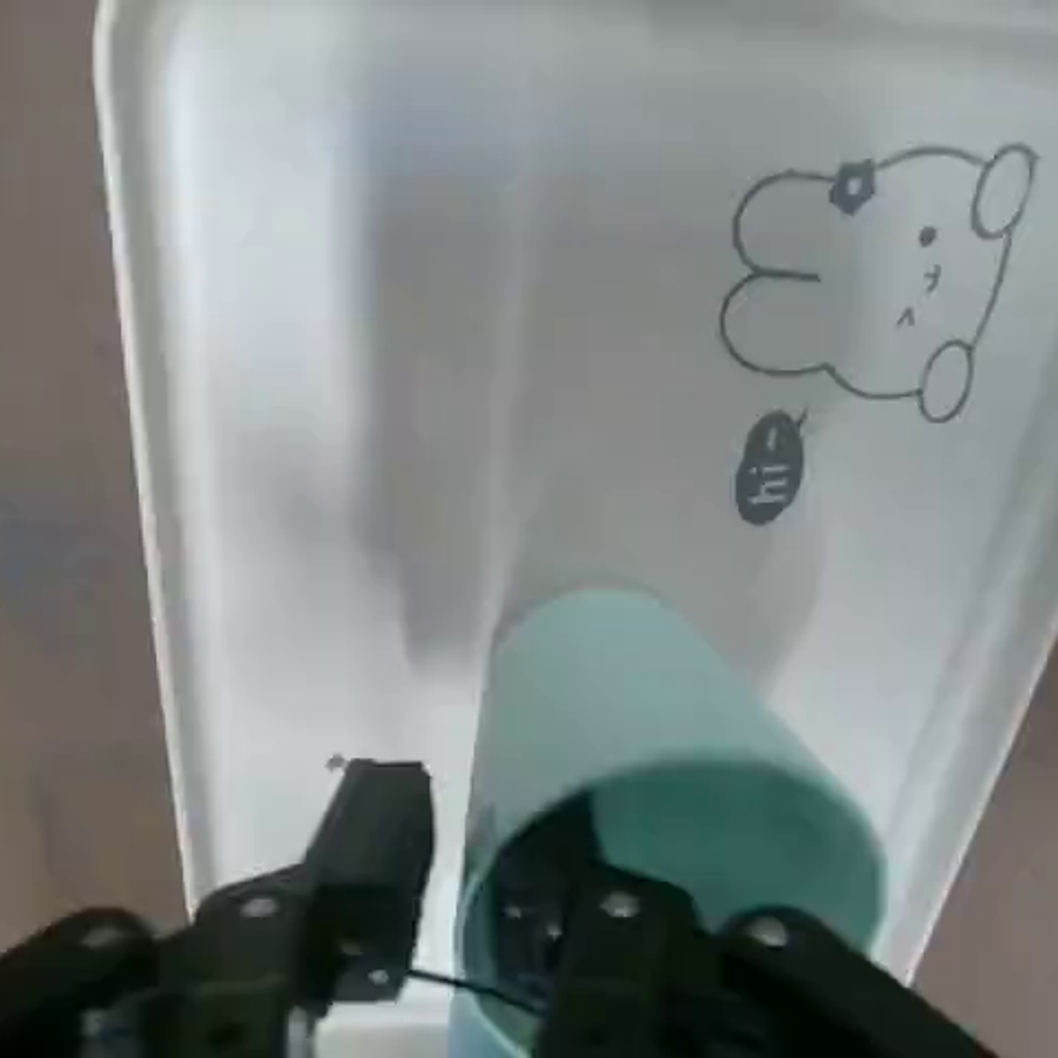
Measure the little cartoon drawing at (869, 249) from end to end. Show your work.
Actual span ≈ 4.8 cm
Edges: (833, 380), (897, 153)
Span in the image = √((897 − 833)² + (380 − 153)²) = 236 px
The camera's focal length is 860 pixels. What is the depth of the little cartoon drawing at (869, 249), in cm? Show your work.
Depth = focal length × actual span / span in the image = 860 × 4.8 / 236 = 17.5 cm
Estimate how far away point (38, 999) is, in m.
0.08
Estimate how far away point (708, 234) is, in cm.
17.7
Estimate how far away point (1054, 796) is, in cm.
25.5
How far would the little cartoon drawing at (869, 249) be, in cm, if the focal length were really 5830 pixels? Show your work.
Depth = focal length × actual span / span in the image = 5830 × 4.8 / 236 = 118.6 cm
